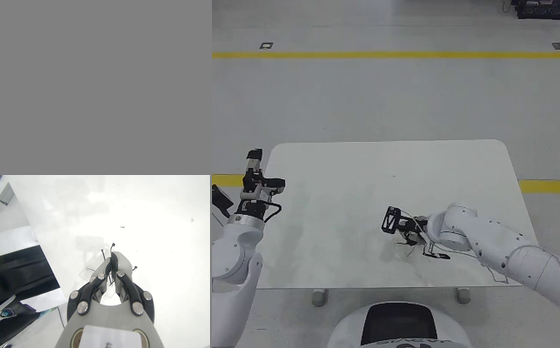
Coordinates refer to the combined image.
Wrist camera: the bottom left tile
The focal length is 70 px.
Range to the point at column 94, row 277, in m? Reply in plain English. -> In camera coordinates, the point at column 94, row 277 has a depth of 0.090m.
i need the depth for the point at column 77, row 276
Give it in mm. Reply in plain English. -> The distance from the camera to the point at column 77, row 276 is 200mm.
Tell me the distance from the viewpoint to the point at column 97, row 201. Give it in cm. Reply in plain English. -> The point at column 97, row 201 appears at a camera distance of 18.3cm.
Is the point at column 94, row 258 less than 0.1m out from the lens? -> no
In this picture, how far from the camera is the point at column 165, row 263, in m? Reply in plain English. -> The range from the camera to the point at column 165, row 263 is 0.223m.
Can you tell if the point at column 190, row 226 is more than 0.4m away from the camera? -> no
